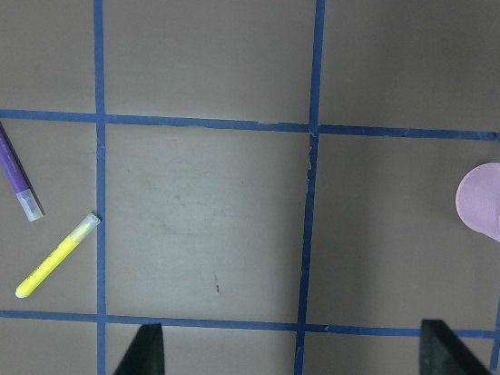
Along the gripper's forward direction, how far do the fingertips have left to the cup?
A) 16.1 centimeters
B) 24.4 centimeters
B) 24.4 centimeters
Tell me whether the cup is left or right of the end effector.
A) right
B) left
A) right
